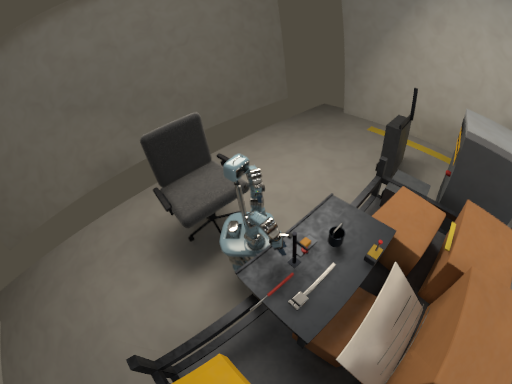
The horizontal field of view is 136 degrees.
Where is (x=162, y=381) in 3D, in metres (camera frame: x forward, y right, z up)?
(0.811, -0.535, -1.084)

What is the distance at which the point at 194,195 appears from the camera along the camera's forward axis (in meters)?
2.27

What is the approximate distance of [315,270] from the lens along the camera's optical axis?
1156mm

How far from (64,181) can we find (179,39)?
411.5cm

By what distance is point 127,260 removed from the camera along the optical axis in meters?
2.43

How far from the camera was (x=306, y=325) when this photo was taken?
916mm

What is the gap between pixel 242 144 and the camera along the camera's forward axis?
14.587 ft

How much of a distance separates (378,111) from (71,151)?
23.411 ft

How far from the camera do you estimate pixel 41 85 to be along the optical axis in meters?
2.31

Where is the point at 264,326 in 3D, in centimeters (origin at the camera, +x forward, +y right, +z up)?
(128.0, 5.8, -92.2)

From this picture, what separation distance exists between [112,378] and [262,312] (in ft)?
5.92

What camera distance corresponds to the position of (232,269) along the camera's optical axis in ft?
7.31

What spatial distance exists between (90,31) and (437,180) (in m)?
7.06

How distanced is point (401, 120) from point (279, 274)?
10.240ft

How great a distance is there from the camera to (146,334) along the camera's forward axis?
65.59 inches

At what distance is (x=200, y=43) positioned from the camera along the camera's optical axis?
4.19 meters

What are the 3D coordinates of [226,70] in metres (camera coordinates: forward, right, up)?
(4.991, -0.771, 3.177)

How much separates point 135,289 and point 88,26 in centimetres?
480.5

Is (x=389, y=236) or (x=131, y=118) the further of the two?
(x=131, y=118)

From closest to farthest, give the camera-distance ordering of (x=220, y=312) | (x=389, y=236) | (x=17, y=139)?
(x=389, y=236)
(x=220, y=312)
(x=17, y=139)

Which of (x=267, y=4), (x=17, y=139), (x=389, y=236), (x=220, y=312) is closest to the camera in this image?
(x=389, y=236)

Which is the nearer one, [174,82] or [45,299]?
[45,299]

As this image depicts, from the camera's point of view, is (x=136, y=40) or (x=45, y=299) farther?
(x=136, y=40)
